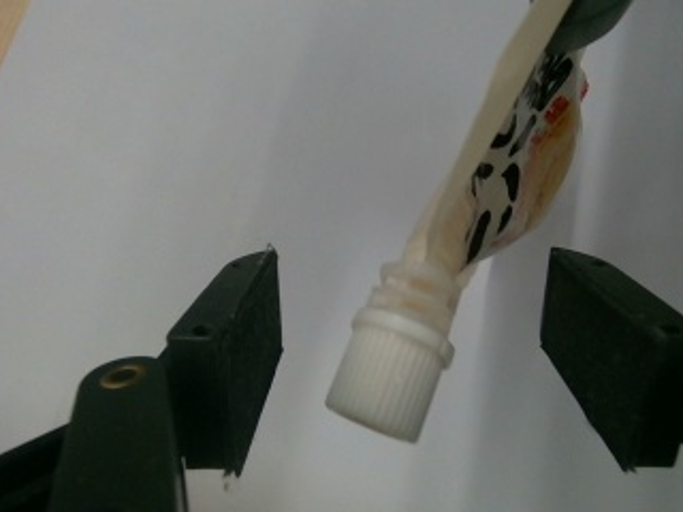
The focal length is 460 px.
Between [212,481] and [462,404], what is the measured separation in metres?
0.136

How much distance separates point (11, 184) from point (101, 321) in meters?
0.124

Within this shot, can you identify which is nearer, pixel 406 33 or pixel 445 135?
pixel 445 135

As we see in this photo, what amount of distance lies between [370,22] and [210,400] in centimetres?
27.4

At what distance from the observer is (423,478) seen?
22.2cm

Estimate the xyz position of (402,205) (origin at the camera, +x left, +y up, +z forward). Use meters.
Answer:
(-0.034, 0.028, 0.255)

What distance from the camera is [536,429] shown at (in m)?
0.214

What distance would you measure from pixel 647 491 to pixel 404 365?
18.8 cm

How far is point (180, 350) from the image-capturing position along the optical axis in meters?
0.071

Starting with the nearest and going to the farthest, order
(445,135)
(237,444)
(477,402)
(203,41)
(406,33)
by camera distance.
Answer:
(237,444) → (477,402) → (445,135) → (406,33) → (203,41)

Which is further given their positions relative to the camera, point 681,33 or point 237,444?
point 681,33

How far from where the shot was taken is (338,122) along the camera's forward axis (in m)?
0.275

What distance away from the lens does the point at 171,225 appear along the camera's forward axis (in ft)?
0.936

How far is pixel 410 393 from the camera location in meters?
0.085

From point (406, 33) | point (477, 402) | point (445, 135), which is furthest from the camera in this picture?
point (406, 33)

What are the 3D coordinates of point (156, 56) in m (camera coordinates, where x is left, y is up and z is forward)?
(0.124, 0.135, 0.318)

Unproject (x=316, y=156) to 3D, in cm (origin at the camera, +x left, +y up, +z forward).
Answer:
(1.4, 5.8, 27.4)

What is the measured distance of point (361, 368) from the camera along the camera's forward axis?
3.38 inches

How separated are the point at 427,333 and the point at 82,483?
0.057 m

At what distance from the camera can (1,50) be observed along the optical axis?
37.1 cm

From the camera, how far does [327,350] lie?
247 millimetres

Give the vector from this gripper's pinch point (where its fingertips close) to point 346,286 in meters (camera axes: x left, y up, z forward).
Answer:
(0.012, -0.009, 0.139)

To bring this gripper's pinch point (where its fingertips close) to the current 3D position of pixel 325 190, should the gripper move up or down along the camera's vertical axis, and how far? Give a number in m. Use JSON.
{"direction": "up", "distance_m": 0.045}

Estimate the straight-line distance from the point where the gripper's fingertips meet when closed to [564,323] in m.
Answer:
0.037

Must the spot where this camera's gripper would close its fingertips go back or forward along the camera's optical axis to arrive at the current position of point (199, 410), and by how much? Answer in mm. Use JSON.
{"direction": "back", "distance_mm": 40}

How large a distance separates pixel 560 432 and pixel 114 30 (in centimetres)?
37.6

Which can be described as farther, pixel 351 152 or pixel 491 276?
pixel 351 152
